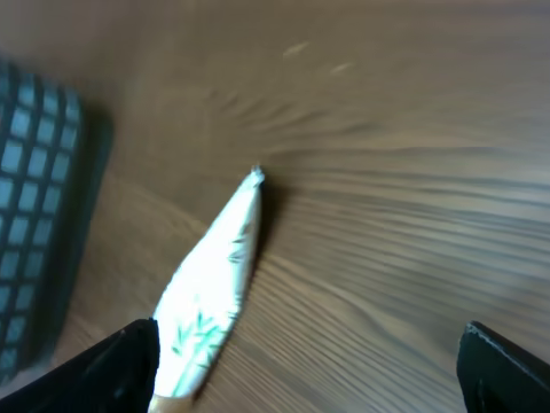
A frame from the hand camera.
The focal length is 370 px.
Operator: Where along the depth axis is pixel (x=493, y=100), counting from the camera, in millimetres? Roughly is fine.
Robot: 219 mm
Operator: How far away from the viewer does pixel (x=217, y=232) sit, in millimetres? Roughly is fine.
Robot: 274 mm
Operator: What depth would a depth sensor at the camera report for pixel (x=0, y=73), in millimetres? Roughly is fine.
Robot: 379 mm
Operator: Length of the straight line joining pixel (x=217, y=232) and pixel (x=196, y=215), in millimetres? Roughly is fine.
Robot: 96 mm
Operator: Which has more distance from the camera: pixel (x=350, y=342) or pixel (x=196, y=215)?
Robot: pixel (x=196, y=215)
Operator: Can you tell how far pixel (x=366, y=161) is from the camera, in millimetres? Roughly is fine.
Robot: 265 mm
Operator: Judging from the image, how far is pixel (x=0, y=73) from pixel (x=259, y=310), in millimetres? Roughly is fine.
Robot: 337 mm
